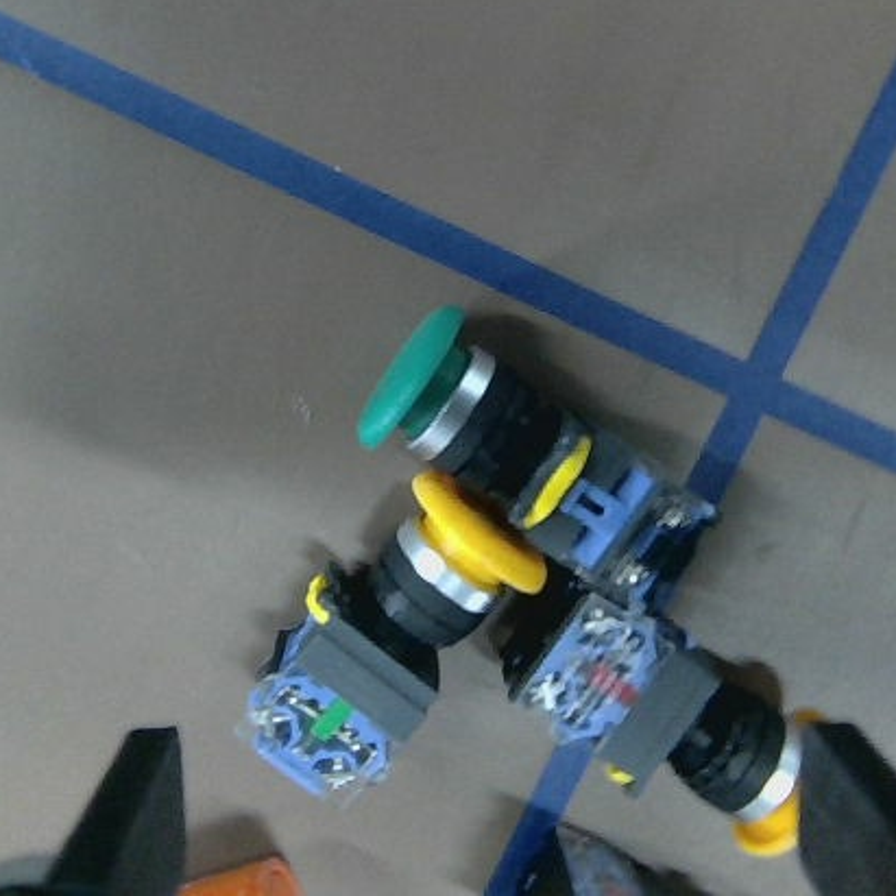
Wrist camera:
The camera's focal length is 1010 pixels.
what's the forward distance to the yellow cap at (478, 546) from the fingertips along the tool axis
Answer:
Approx. 2.5 inches.
